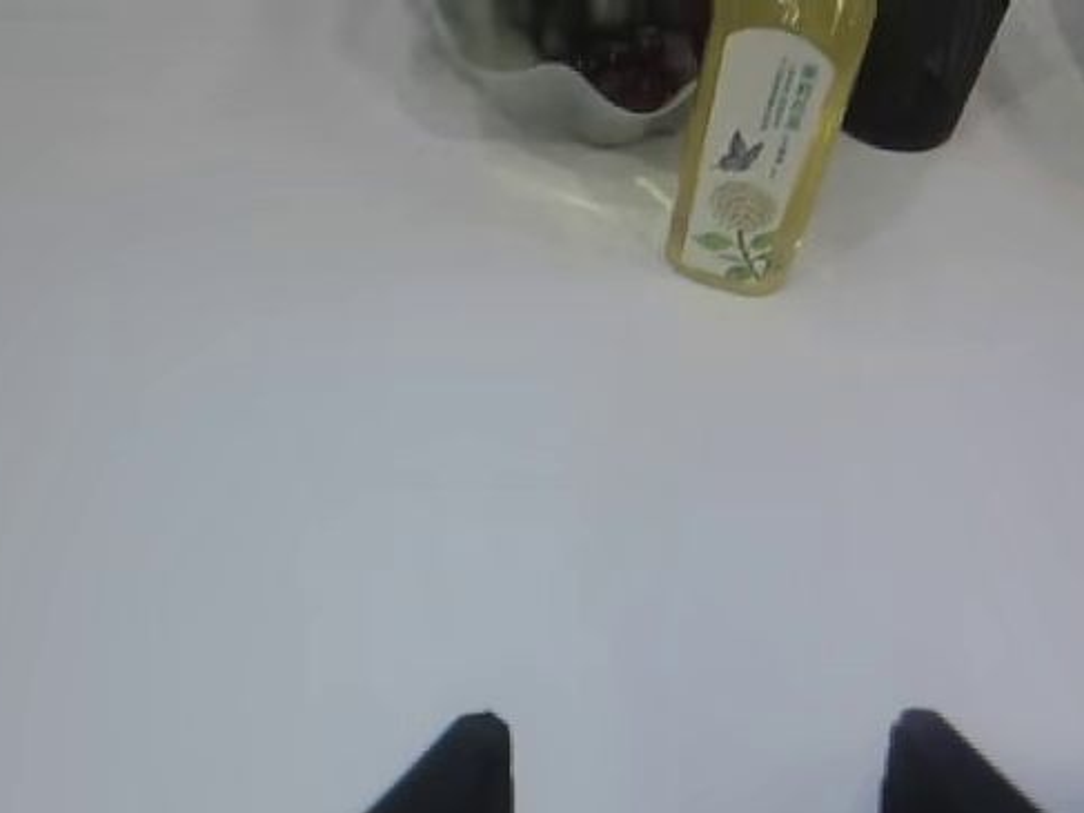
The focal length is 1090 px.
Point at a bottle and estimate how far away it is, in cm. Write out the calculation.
Location: (780, 56)
Opposite edges: (694, 121), (829, 151)
Size in the image = sqrt((829 - 694)^2 + (151 - 121)^2) = 138 px
Physical size ≈ 5.6 cm
Distance from the camera = focal length * physical size / size in the image = 1090 * 5.6 / 138 = 44.2 cm
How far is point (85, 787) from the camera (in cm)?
33.0
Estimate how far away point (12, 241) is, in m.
0.448
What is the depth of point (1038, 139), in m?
0.609
